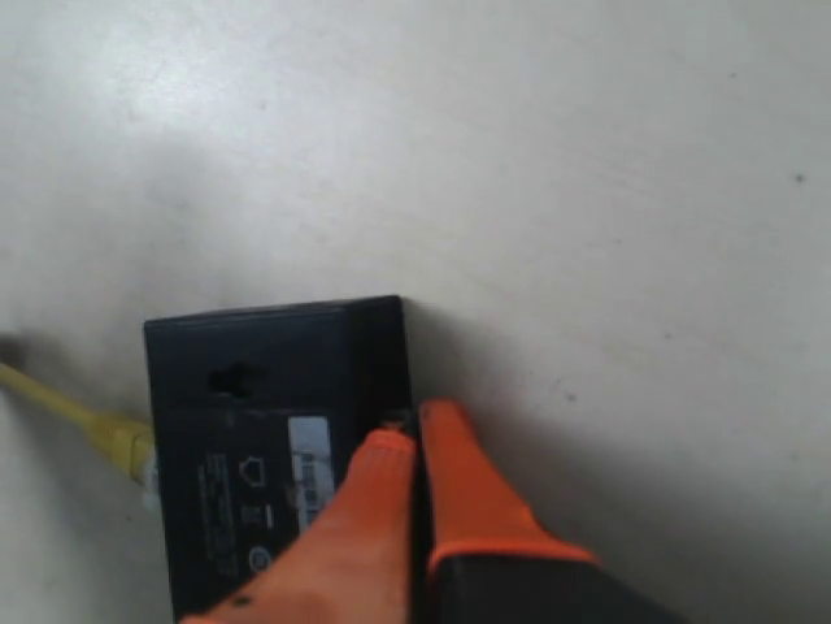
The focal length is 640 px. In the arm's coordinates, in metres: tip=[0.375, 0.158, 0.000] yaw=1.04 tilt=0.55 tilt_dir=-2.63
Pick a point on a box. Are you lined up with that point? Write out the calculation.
Box: at (260, 430)
Spot straight below the gripper: (471, 427)
Gap right in the picture: about -0.024 m
Gap up in the picture: about 0.007 m
Picture right, in the arm's axes = (cos(yaw), sin(yaw)) = (cos(1.04), sin(1.04)) = (0.506, 0.862)
Picture up, in the arm's axes = (-sin(yaw), cos(yaw)) = (-0.862, 0.506)
Move = gap right * picture right + gap up * picture up = -0.024 * (0.506, 0.862) + 0.007 * (-0.862, 0.506) = (-0.018, -0.017) m
New position = tip + move = (0.375, 0.158) + (-0.018, -0.017) = (0.357, 0.141) m
Length of the move = sqrt((-0.018)^2 + (-0.017)^2) = 0.025 m
Lined up (within 0.02 m)? 0.025 >= 0.02, so no
